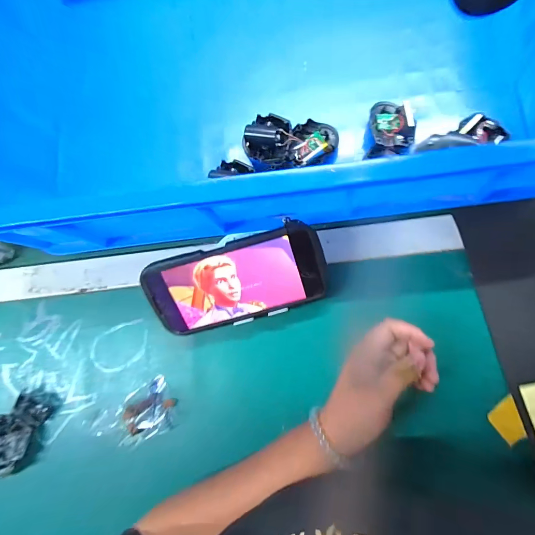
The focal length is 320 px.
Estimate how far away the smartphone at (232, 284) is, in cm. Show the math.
Edge pixels: (153, 309), (324, 253)
Real span across the view ≈ 17.7 cm
Apparent span = √((324 - 153)² + (309 - 253)²) = 180 px
Depth = focal length × real span / apparent span = 320 × 17.7 / 180 = 31.5 cm
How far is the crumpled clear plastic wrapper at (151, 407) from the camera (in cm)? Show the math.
Edge pixels: (123, 428), (176, 398)
Real span across the view ≈ 6.5 cm
Apparent span = √((176 - 123)² + (428 - 398)²) = 61 px
Depth = focal length × real span / apparent span = 320 × 6.5 / 61 = 34.1 cm
